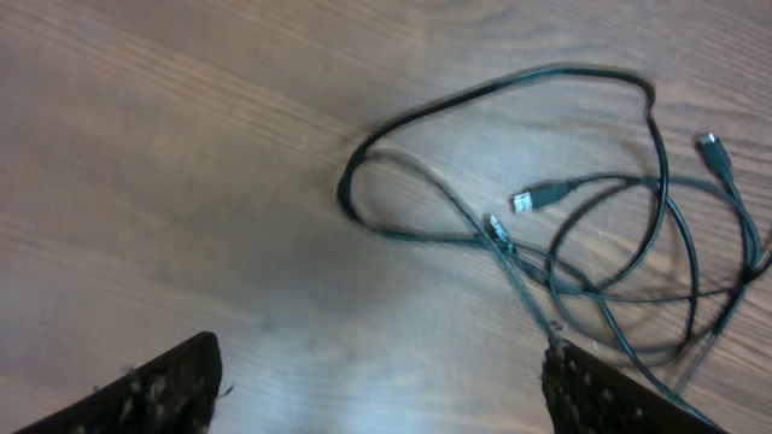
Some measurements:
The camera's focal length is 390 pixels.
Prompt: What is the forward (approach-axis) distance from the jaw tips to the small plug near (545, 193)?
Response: 20.2 cm

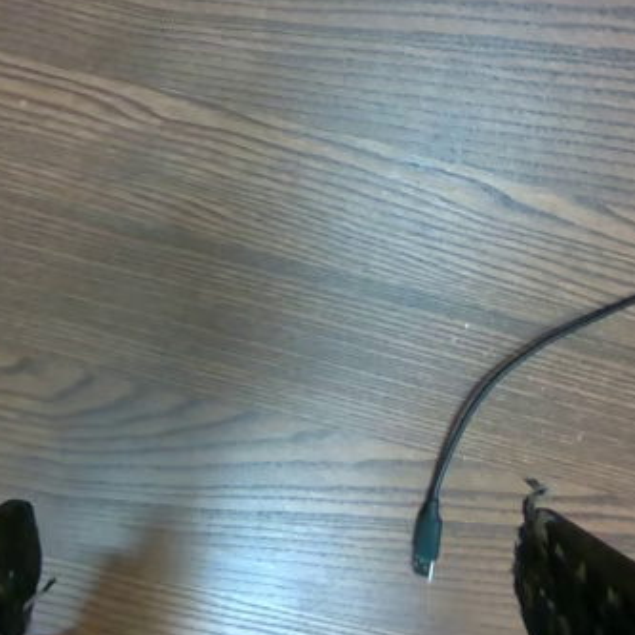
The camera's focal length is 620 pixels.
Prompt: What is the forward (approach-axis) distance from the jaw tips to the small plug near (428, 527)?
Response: 21.1 cm

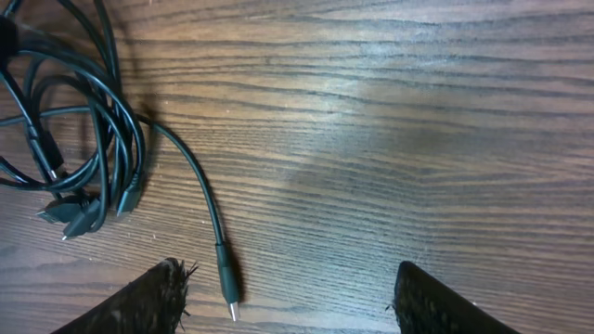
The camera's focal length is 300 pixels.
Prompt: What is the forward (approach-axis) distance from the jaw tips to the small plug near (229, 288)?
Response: 6.9 cm

